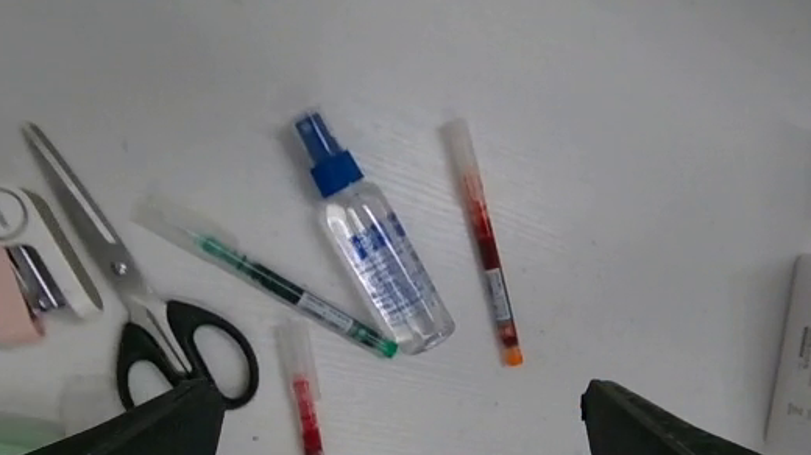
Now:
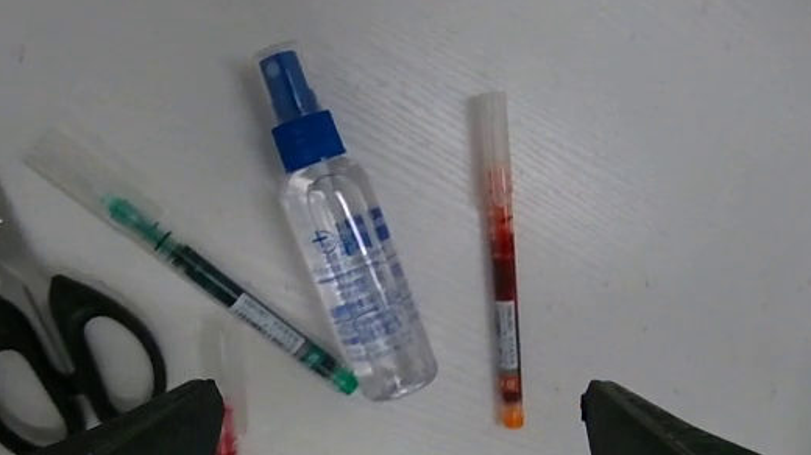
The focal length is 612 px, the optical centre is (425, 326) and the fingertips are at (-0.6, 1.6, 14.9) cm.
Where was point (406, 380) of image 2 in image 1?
[431, 338]
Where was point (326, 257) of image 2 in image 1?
[363, 254]
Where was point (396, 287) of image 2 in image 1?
[416, 268]
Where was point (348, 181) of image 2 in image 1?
[370, 197]
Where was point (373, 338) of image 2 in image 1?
[403, 308]
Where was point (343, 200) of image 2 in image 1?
[369, 210]
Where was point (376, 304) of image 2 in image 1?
[402, 284]
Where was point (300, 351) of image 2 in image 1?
[351, 329]
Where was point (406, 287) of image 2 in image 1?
[423, 267]
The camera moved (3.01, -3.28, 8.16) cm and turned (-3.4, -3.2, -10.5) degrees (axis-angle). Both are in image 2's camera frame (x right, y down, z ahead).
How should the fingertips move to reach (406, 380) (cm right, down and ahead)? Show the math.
Match in image 1: (431, 338)
Lens distortion: small
Corrected for the turn = (431, 338) rotated by (3.4, 3.2, 10.5) degrees = (466, 306)
Shift in y = 306 − 380 = -74 px
Pixels from centre = 306 − 326 = -20 px
Depth = (focal length × move down − pixels from centre × move ahead) / shift = (612 × (-3.28) − (-20) × 8.16) / (-74) = (-2007.36 − (-163.2)) / (-74) = -1844.16 / (-74) = 24.9 cm
Right of the camera = (x − centre x) × depth / focal length = (406 − 425) × 24.9 / 612 = -0.8 cm
Down from the camera = (y − centre y) × depth / focal length = (380 − 326) × 24.9 / 612 = 2.2 cm
Offset = (right, down, depth) − fingertips = (-0.8, 2.2, 24.9) − (-0.6, 1.6, 14.9) = (-0.2, 0.6, 10.0) cm
Between the fingers? no
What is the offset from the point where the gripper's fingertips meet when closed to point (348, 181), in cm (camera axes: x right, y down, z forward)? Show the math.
Match in image 1: (370, 197)
Lens distortion: small
Corrected for the turn = (370, 197) rotated by (3.4, 3.2, 10.5) degrees = (432, 154)
Shift in x = 432 − 348 = 84 px
Pixels from centre = 432 − 425 = 7 px
Depth = (focal length × move right − pixels from centre × move ahead) / shift = (612 × 3.01 − 7 × 8.16) / 84 = (1842.12 − 57.12) / 84 = 1785 / 84 = 21.2 cm
Right of the camera = (x − centre x) × depth / focal length = (348 − 425) × 21.2 / 612 = -2.7 cm
Down from the camera = (y − centre y) × depth / focal length = (181 − 326) × 21.2 / 612 = -5.0 cm
Offset = (right, down, depth) − fingertips = (-2.7, -5.0, 21.2) − (-0.6, 1.6, 14.9) = (-2.1, -6.6, 6.3) cm
Between the fingers? no
